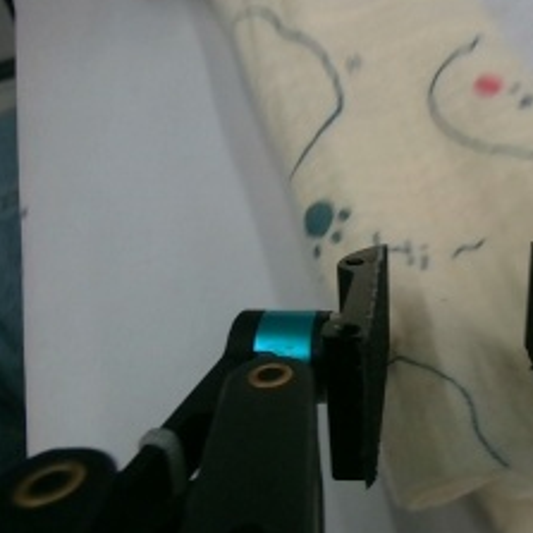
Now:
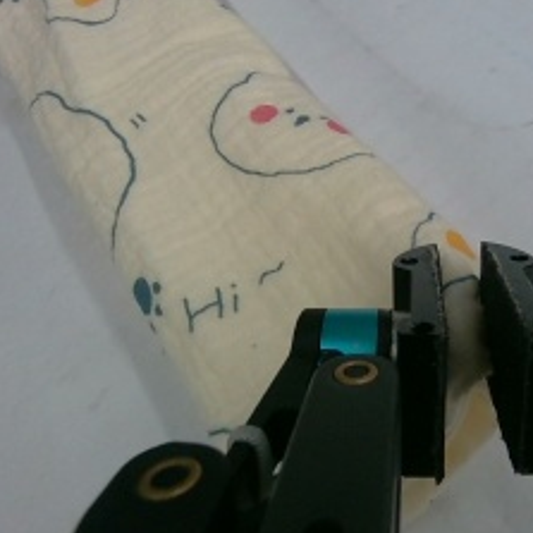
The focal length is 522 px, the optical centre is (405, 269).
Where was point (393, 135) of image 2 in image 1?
out of view
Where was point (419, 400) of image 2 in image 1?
on the gripper
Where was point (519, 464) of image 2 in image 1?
on the gripper
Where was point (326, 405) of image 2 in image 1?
on the gripper
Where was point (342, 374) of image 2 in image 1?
on the gripper
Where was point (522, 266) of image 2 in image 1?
on the gripper
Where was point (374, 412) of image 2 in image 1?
on the gripper
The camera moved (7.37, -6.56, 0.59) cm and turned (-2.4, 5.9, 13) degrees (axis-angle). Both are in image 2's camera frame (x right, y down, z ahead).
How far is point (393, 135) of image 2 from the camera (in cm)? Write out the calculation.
Same point in image 1: out of view, so can't triangulate
Estimated depth ~ 17.7 cm
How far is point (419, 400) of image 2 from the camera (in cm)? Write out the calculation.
Same point in image 1: it moves with the camera, so can't triangulate
Estimated depth ~ 7.6 cm
